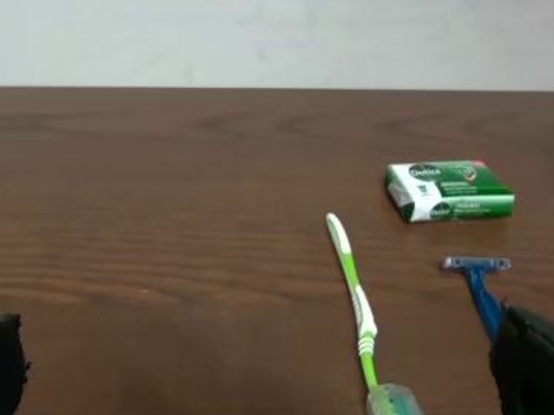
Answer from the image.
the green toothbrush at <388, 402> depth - 248 mm
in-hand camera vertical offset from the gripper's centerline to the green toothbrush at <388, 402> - down 146 mm
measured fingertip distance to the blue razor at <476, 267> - 293 mm
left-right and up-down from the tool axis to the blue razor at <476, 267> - right 157 mm / down 143 mm
